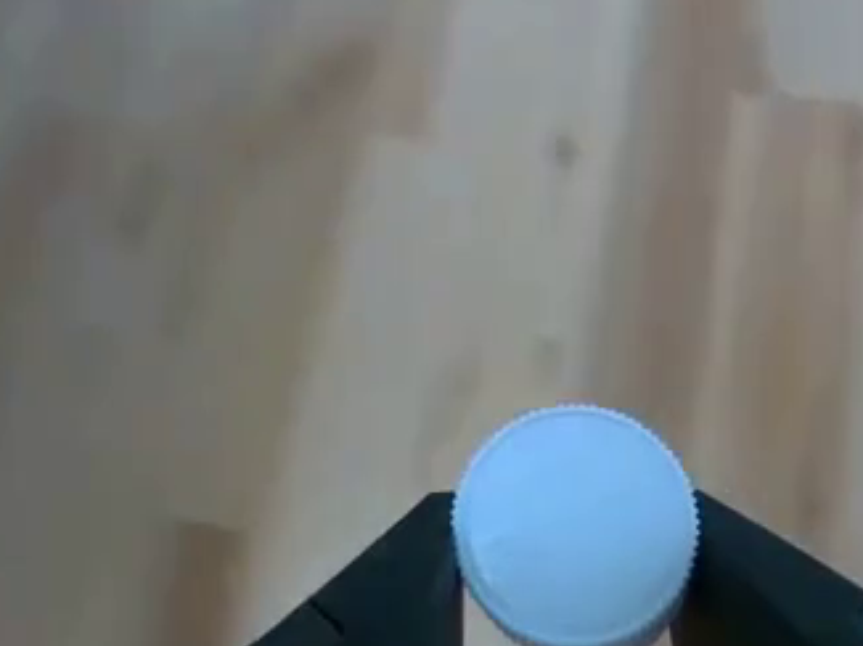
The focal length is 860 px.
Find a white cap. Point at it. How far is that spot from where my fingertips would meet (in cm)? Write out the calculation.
Where the fingertips would meet: at (559, 534), depth ≈ 11.0 cm
White cap: at (573, 499), depth ≈ 9.8 cm
Forward = object depth - fingertip depth = 9.8 - 11.0 = -1.2 cm
Right of the fingertips ≈ 0.0 cm
Down from the fingertips ≈ -0.6 cm
Total distance = √(forward² + right² + down²) = √((-1.2)² + 0.0² + (-0.6)²) = 1.3 cm
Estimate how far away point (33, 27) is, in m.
0.358
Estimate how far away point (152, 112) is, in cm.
33.6
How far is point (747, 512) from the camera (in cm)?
26.0
